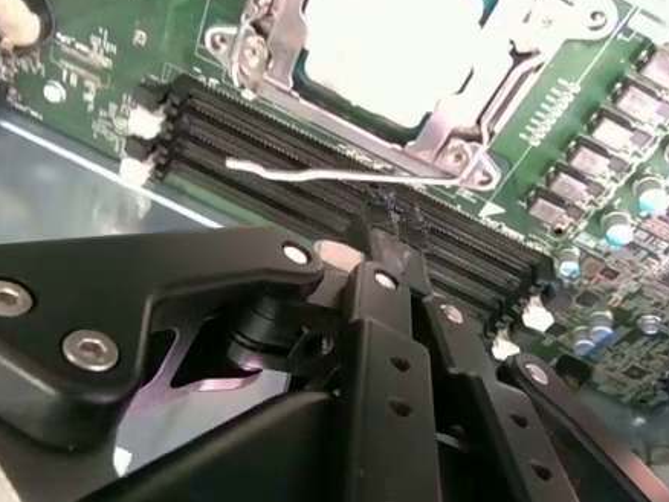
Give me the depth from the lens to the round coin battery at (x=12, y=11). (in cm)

approximately 19.6 cm

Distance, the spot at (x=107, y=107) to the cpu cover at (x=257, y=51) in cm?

approximately 6.6 cm

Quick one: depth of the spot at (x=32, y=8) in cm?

approximately 19.4 cm

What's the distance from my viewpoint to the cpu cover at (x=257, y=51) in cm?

approximately 18.5 cm

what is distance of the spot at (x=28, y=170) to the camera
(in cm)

approximately 21.3 cm

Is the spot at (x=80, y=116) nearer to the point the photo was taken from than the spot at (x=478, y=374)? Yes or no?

no

